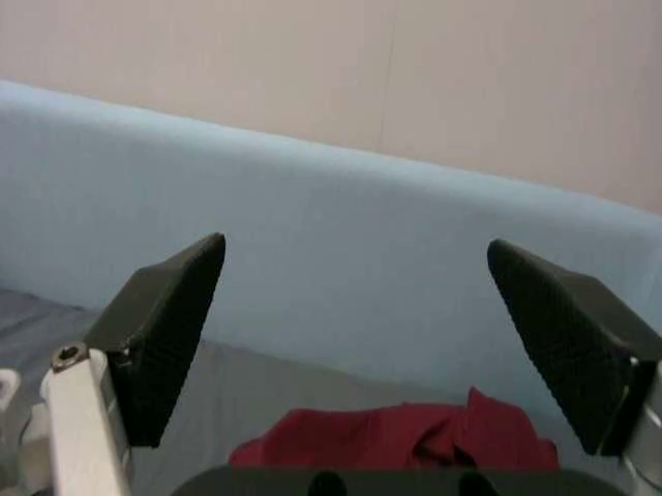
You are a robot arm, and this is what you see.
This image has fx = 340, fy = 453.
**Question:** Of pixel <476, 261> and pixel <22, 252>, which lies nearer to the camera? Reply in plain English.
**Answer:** Closer: pixel <476, 261>

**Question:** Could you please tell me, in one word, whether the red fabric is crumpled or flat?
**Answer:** Crumpled

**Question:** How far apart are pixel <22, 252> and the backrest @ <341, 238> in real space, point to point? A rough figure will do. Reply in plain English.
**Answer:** I get 73 cm.

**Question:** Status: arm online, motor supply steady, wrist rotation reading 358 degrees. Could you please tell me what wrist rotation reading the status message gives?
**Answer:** 358 degrees

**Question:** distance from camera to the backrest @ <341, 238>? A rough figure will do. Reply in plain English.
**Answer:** Looks like 61 cm.

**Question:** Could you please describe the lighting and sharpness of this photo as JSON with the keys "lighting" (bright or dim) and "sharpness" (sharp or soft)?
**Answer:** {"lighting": "dim", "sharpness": "soft"}

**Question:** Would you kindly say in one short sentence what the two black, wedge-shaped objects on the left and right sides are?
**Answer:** They are the fingers of the gripper.

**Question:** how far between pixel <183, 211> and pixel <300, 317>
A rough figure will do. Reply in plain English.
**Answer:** Approximately 28 cm.

